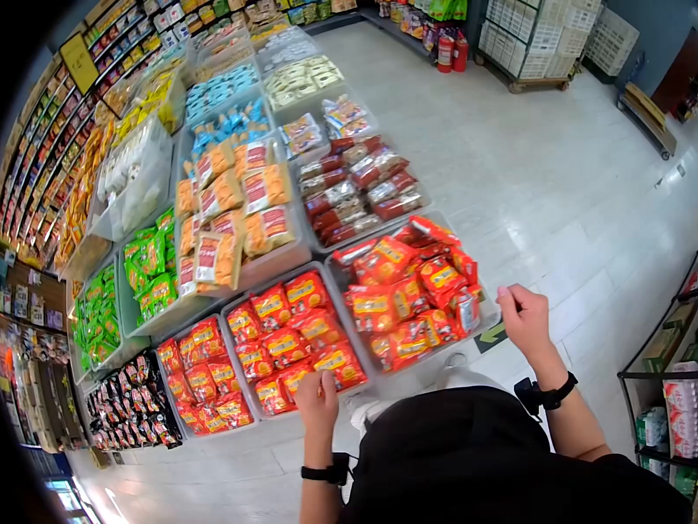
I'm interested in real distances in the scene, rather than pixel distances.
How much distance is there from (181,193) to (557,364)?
2.710ft

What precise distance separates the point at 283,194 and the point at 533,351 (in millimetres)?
503

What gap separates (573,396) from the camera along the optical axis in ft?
0.86

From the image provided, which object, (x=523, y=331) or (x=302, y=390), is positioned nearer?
(x=523, y=331)

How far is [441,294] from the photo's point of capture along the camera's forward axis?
52.4 centimetres

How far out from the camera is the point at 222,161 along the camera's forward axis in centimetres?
51.8

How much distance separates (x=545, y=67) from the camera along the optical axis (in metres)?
1.62

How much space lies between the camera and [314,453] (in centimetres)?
37.9

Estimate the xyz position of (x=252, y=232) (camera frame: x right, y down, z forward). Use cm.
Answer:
(-17.8, -5.4, 46.7)

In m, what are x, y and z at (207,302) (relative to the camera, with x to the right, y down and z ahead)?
(-0.377, 0.104, 0.632)

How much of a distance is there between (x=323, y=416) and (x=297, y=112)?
0.94 m

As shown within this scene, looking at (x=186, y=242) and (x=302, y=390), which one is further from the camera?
(x=186, y=242)

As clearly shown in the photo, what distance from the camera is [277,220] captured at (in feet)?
1.58

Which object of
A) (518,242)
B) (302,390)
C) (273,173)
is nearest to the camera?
(302,390)

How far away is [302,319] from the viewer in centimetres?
57.7

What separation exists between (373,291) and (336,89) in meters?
0.75

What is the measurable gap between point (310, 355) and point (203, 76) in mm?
1245

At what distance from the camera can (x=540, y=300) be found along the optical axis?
0.31 meters

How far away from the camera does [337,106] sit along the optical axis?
32.71 inches

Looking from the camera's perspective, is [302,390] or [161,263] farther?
[161,263]

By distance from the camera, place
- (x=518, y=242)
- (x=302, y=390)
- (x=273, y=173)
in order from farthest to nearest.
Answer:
(x=518, y=242) → (x=273, y=173) → (x=302, y=390)

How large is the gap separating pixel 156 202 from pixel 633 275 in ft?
9.39

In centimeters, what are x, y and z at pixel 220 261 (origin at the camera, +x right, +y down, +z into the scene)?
(-23.8, -0.2, 45.5)
